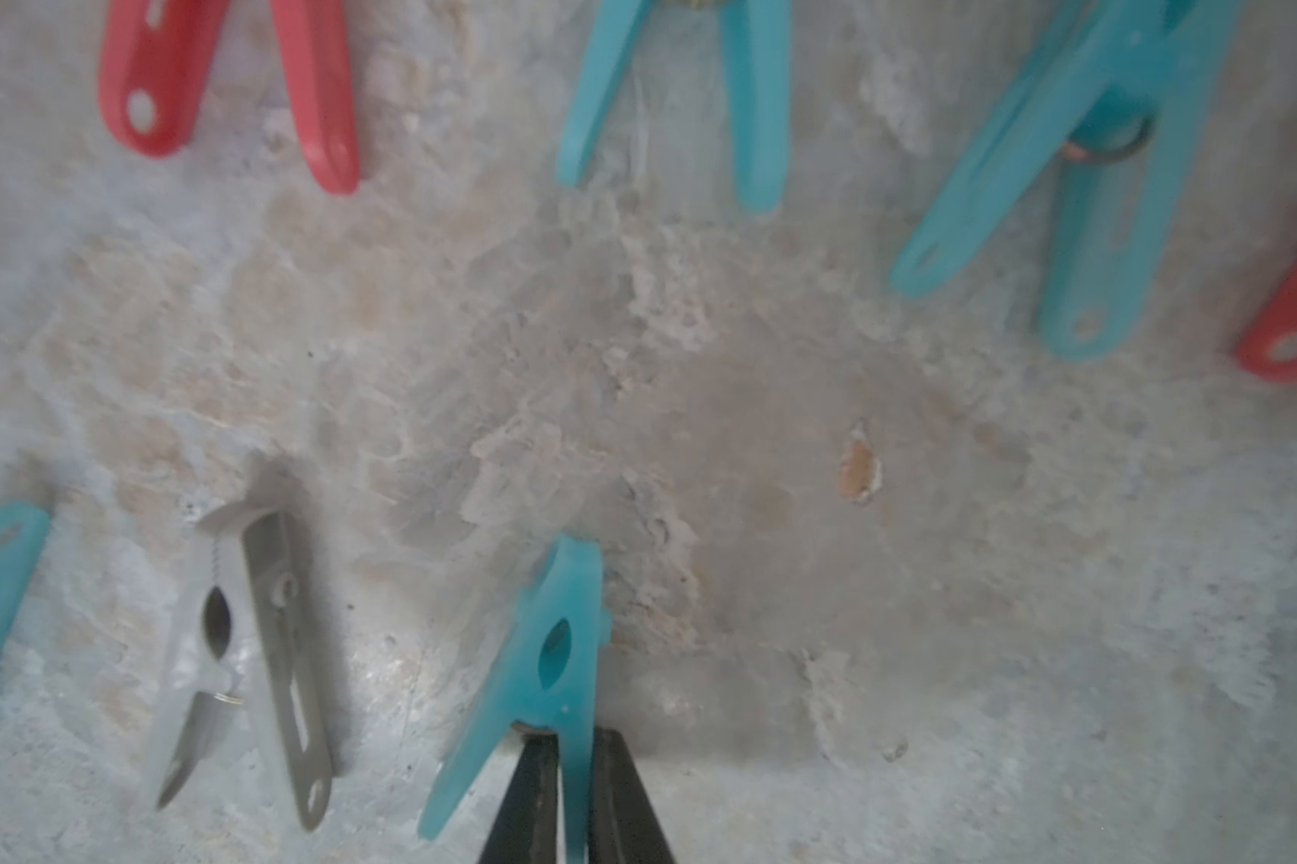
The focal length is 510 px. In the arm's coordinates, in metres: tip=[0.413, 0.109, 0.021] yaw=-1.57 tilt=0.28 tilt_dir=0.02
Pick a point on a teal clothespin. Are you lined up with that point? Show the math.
Teal clothespin: pixel (1105, 99)
Spot straight below the gripper: (578, 731)
Gap right in the picture ~ 0.068 m
Gap up in the picture ~ 0.098 m
Picture right, in the arm's axes = (cos(yaw), sin(yaw)) = (cos(-1.57), sin(-1.57)) = (0.001, -1.000)
Picture up, in the arm's axes = (-sin(yaw), cos(yaw)) = (1.000, 0.001)
Move = gap right * picture right + gap up * picture up = 0.068 * (0.001, -1.000) + 0.098 * (1.000, 0.001) = (0.098, -0.068) m
New position = tip + move = (0.413, 0.109) + (0.098, -0.068) = (0.511, 0.041) m
Length of the move = sqrt(0.098**2 + (-0.068)**2) = 0.119 m
Lined up (within 0.02 m)? 0.119 >= 0.02, so no
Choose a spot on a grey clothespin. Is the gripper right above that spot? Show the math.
Grey clothespin: pixel (235, 638)
Spot straight below the gripper: (578, 731)
Gap right in the picture ~ -0.055 m
Gap up in the picture ~ 0.024 m
Picture right, in the arm's axes = (cos(yaw), sin(yaw)) = (cos(-1.57), sin(-1.57)) = (0.001, -1.000)
Picture up, in the arm's axes = (-sin(yaw), cos(yaw)) = (1.000, 0.001)
Move = gap right * picture right + gap up * picture up = -0.055 * (0.001, -1.000) + 0.024 * (1.000, 0.001) = (0.024, 0.055) m
New position = tip + move = (0.413, 0.109) + (0.024, 0.055) = (0.437, 0.164) m
Length of the move = sqrt(0.024**2 + 0.055**2) = 0.060 m
Lined up (within 0.02 m)? 0.060 >= 0.02, so no
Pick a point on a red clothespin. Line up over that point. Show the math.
Red clothespin: pixel (164, 13)
Spot straight below the gripper: (578, 731)
Gap right in the picture ~ -0.054 m
Gap up in the picture ~ 0.106 m
Picture right, in the arm's axes = (cos(yaw), sin(yaw)) = (cos(-1.57), sin(-1.57)) = (0.001, -1.000)
Picture up, in the arm's axes = (-sin(yaw), cos(yaw)) = (1.000, 0.001)
Move = gap right * picture right + gap up * picture up = -0.054 * (0.001, -1.000) + 0.106 * (1.000, 0.001) = (0.106, 0.054) m
New position = tip + move = (0.413, 0.109) + (0.106, 0.054) = (0.519, 0.163) m
Length of the move = sqrt(0.106**2 + 0.054**2) = 0.119 m
Lined up to begin with (within 0.02 m)? 0.119 >= 0.02, so no
